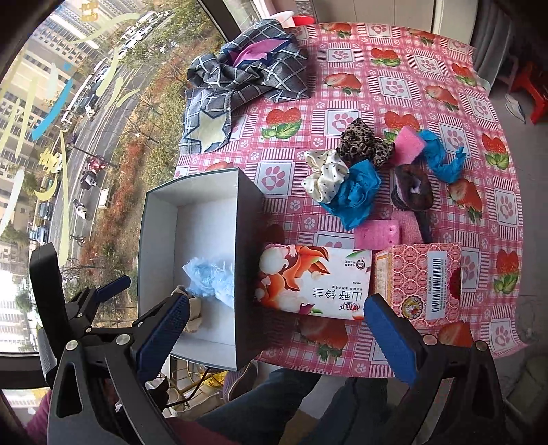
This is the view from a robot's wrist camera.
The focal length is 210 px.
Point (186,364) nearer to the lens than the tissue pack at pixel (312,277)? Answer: no
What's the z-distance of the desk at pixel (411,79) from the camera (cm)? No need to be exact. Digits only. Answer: 31
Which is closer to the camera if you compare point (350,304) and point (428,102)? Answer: point (350,304)
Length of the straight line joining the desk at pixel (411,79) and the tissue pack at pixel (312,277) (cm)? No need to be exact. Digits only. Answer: 49
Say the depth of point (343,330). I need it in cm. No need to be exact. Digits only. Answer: 30
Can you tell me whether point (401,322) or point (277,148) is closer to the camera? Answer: point (401,322)
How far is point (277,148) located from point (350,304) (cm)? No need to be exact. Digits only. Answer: 30
